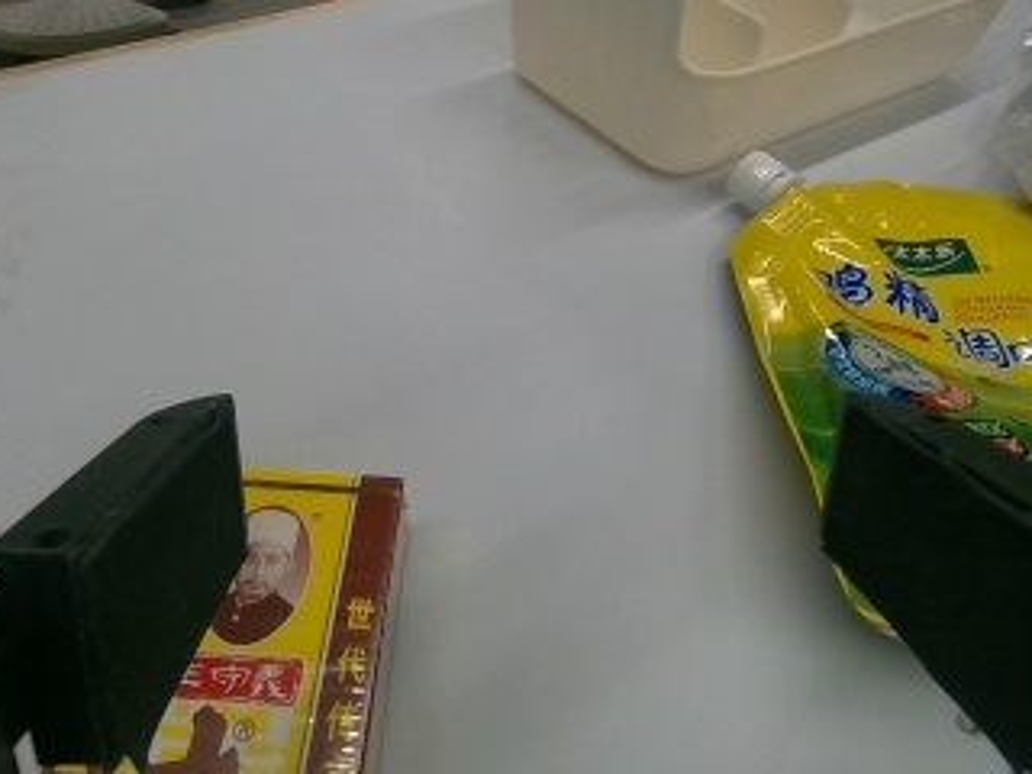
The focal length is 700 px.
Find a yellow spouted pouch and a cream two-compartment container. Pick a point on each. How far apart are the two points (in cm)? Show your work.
Yellow spouted pouch: at (965, 324), depth ~ 23.5 cm
Cream two-compartment container: at (743, 75), depth ~ 25.8 cm
Gap across the image ~ 11.5 cm
Depth gap = 25.8 - 23.5 = 2.3 cm
Straight-line distance = sqrt(gap across the image**2 + depth gap**2) = sqrt(11.5**2 + 2.3**2) = 11.7 cm
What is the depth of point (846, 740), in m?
0.154
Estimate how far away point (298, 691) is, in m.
0.137
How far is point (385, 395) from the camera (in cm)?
21.9
